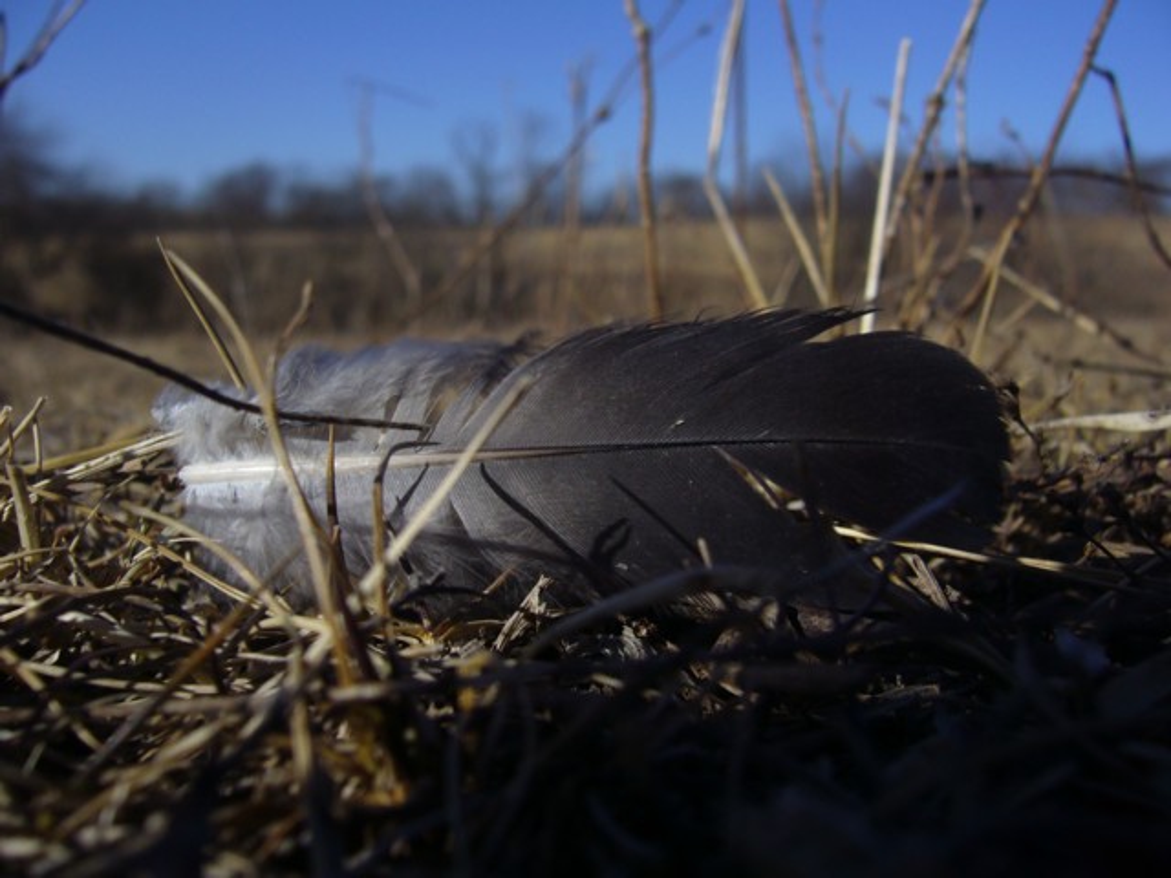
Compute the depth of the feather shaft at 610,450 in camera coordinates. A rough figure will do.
About 13cm from the camera.

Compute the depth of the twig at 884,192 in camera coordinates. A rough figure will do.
About 20cm from the camera.

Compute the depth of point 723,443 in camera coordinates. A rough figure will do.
About 13cm from the camera.

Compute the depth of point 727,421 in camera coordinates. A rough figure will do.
About 13cm from the camera.

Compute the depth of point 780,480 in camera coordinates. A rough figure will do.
About 13cm from the camera.

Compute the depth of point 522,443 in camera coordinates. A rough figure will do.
About 13cm from the camera.

